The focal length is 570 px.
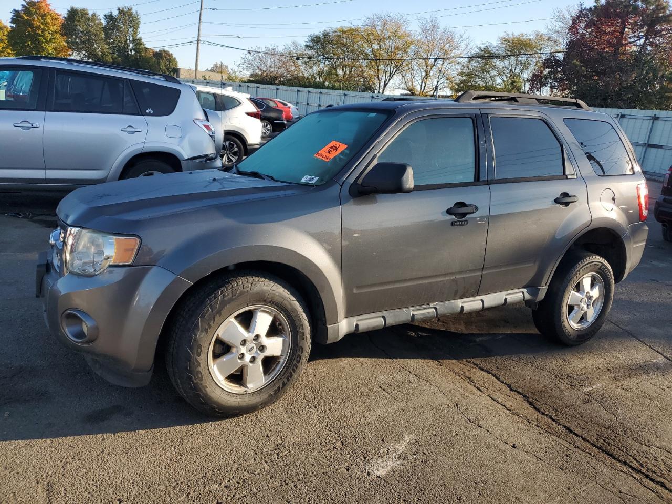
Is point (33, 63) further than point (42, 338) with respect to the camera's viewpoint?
Yes

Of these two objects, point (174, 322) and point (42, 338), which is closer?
point (174, 322)

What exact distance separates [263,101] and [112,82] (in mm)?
14926

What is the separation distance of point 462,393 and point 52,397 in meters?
2.50

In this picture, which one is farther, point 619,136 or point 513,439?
point 619,136

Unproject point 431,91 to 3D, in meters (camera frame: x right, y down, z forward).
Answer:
(9.98, -16.71, 59.03)

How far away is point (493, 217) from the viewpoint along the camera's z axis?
395 cm

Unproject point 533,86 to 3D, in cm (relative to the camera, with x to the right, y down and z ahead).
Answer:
(1266, -1060, 3638)

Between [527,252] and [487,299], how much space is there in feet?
1.52

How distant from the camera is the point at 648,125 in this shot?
19.8 m

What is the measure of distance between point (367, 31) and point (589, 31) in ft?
99.1

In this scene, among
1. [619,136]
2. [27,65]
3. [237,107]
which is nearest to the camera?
[619,136]

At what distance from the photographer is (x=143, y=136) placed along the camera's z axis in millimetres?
7082

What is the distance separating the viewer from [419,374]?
12.9ft

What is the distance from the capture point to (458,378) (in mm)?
3930

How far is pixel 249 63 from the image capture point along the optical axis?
64.6 metres

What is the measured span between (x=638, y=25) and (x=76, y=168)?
3332 cm

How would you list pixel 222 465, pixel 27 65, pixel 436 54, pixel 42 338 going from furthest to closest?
pixel 436 54 > pixel 27 65 > pixel 42 338 > pixel 222 465

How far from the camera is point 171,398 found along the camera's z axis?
339 centimetres

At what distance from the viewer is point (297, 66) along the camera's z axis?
206 feet

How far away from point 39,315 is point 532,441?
3.58 m

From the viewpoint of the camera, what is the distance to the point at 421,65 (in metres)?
58.2

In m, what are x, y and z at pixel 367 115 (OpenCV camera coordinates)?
(0.22, -0.95, 3.95)
